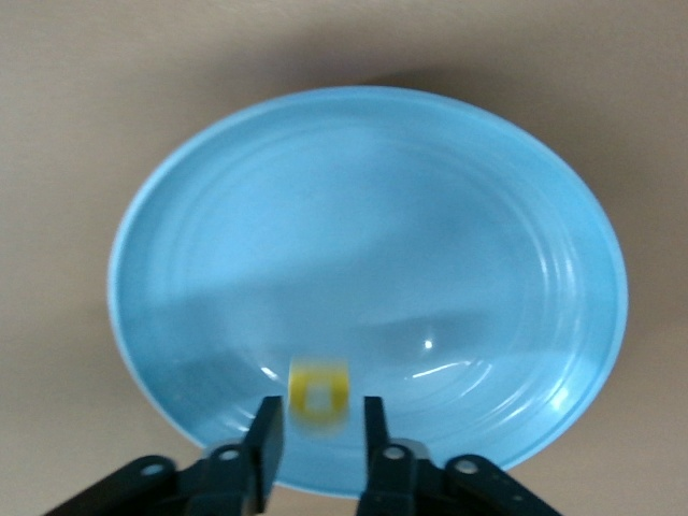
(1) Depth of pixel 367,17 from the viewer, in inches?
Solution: The camera is 5 inches from pixel 367,17.
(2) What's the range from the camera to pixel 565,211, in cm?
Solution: About 14 centimetres from the camera.
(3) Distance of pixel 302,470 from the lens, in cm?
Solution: The camera is 21 centimetres from pixel 302,470.
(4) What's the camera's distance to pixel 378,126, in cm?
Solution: Close to 13 centimetres.
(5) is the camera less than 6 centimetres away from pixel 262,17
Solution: No
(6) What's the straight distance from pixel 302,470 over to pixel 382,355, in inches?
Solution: Straight line: 3 inches.
